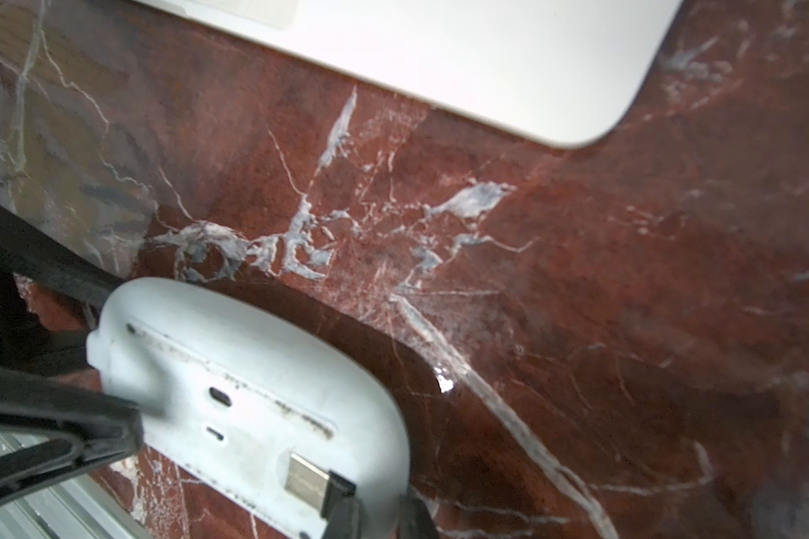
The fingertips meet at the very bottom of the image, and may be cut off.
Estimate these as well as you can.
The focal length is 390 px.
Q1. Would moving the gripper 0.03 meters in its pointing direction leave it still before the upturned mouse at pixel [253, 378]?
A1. No

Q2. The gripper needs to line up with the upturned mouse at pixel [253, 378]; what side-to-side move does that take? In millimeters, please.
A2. 33 millimeters to the left

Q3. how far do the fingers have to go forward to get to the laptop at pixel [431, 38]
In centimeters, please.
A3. 4.2 centimeters

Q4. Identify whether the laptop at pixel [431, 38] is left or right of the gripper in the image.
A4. Right

